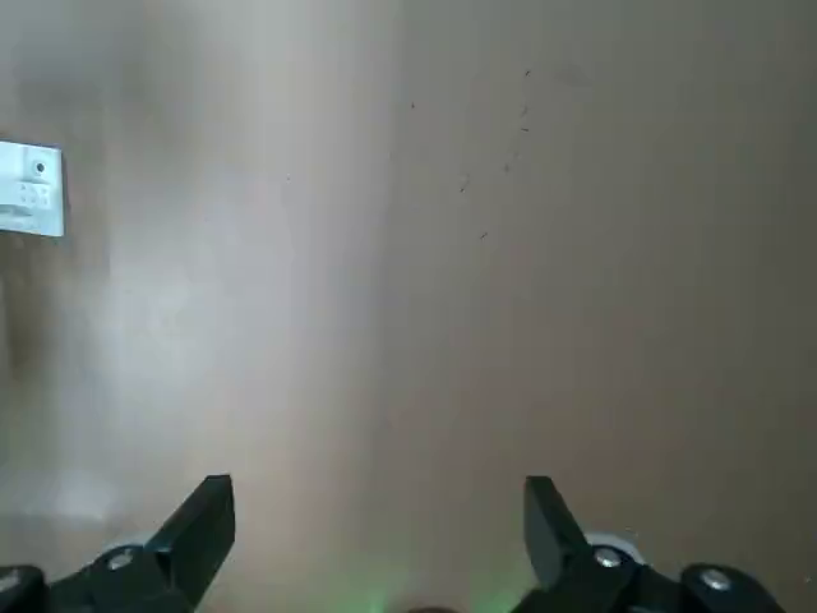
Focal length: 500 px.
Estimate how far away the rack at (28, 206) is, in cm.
53.3
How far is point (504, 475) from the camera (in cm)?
60.8
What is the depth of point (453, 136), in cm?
52.7
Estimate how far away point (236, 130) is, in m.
0.538
